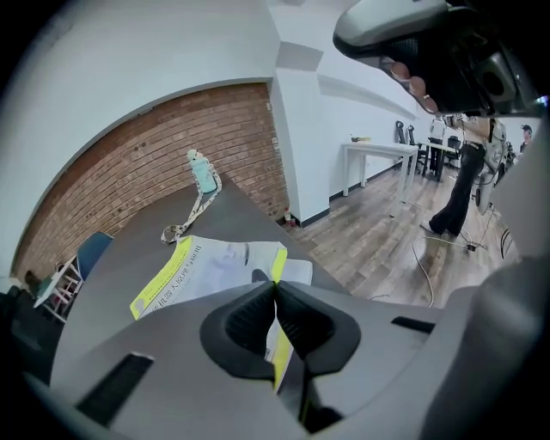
Prompt: Is the pale lanyard at (193, 214) or is the white side table at (387, 148) the farther one from the camera?
Response: Depth comparison of the pale lanyard at (193, 214) and the white side table at (387, 148): the farther is the white side table.

Prompt: Judging by depth only, is the spot at pixel (246, 156) nearer to the viewer than the teal bottle at (203, 172)? Yes or no?
Response: No

Prompt: The spot at pixel (271, 214) — depth? Give it in millimetres.
Response: The spot at pixel (271, 214) has a depth from the camera of 1604 mm.

Prompt: Between the spot at pixel (375, 139) and the spot at pixel (307, 131), which is at greater depth?
Response: For the spot at pixel (375, 139) versus the spot at pixel (307, 131), the deeper object is the spot at pixel (375, 139).

Prompt: Is the spot at pixel (191, 188) nearer the camera than the spot at pixel (161, 250) is? Yes or no?
Response: No

Prompt: What depth would a depth sensor at the camera report for the spot at pixel (170, 113)? Give it in millimetres.
Response: The spot at pixel (170, 113) appears at a camera distance of 733 mm.

Prompt: From the spot at pixel (170, 113), how far is the pale lanyard at (193, 214)? Give it in millimetres.
Response: The vector from the spot at pixel (170, 113) to the pale lanyard at (193, 214) has a length of 1027 mm.

